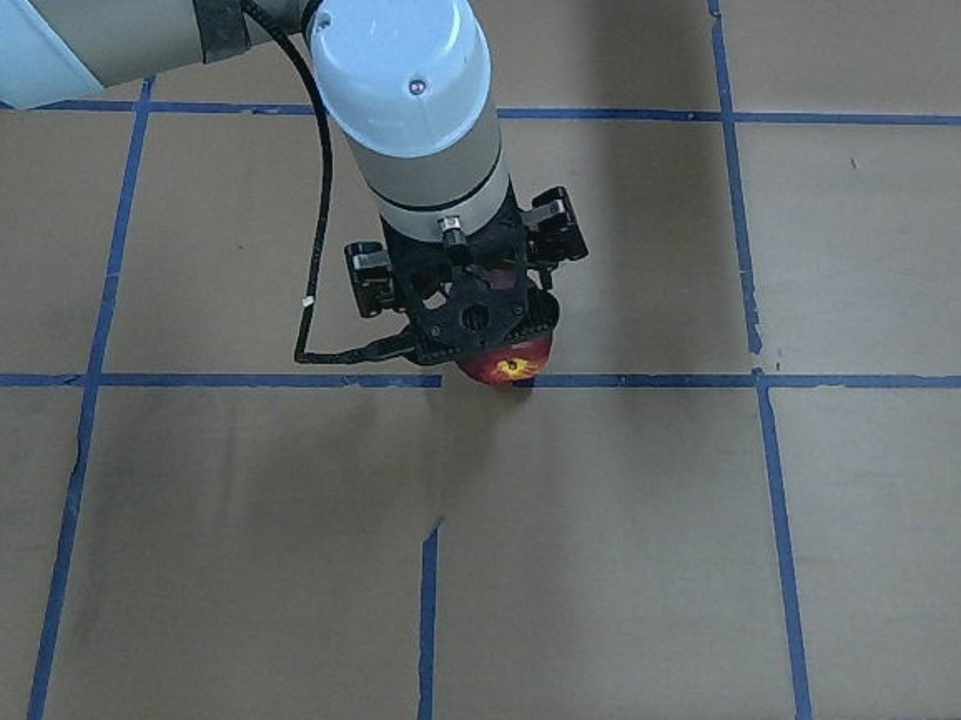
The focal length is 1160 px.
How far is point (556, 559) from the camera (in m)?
0.794
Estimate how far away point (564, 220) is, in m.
0.701
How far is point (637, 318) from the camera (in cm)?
88.5
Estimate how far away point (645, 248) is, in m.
0.912
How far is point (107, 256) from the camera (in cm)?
89.5
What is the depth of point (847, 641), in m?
0.774
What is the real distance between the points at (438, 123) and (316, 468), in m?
0.386
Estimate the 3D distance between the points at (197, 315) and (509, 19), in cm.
37.4
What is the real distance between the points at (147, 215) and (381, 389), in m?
0.240
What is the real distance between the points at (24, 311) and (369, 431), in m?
0.278
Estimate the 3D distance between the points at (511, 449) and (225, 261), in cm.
26.7
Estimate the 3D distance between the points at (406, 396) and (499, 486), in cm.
9.4
